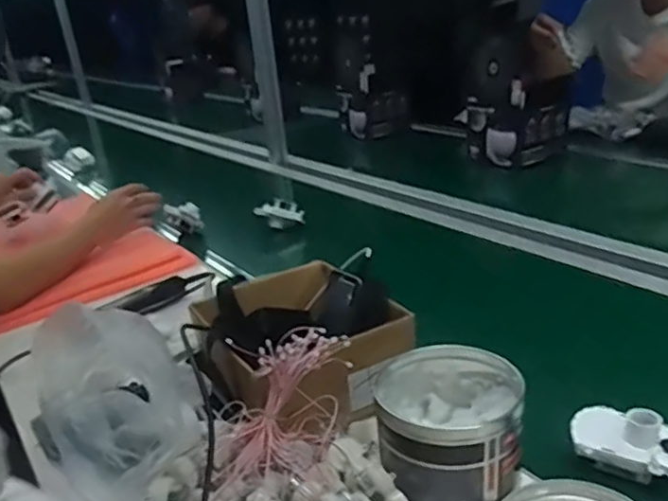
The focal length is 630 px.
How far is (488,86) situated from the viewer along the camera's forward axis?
152.1 cm

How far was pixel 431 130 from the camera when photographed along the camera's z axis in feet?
6.18

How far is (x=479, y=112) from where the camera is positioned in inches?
60.49

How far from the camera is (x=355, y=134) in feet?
6.38

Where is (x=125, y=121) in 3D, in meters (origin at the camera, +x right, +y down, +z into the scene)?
(-0.797, -0.480, 2.419)

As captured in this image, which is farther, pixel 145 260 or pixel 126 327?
pixel 145 260

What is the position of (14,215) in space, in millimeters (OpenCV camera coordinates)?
(-677, -72, 1308)

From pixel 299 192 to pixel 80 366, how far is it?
3.759 feet

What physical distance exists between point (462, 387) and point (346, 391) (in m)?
0.12

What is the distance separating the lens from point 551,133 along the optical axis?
148.6 cm

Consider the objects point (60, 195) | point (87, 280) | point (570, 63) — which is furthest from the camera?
point (570, 63)

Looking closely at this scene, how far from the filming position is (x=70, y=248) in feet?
3.99

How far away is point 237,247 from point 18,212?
0.59 metres

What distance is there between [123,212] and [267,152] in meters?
0.68

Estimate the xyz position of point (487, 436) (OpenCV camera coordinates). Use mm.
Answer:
(124, 151, 502)

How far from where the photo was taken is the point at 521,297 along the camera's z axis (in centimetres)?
141.9

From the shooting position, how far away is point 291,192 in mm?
1772

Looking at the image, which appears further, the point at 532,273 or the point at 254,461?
the point at 532,273

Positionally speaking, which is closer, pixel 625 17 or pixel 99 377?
pixel 99 377

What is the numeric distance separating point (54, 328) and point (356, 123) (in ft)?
4.66

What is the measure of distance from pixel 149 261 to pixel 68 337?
492 mm

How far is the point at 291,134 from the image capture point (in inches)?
83.67

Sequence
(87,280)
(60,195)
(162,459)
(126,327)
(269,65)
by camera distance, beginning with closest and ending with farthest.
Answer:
(162,459)
(126,327)
(87,280)
(60,195)
(269,65)
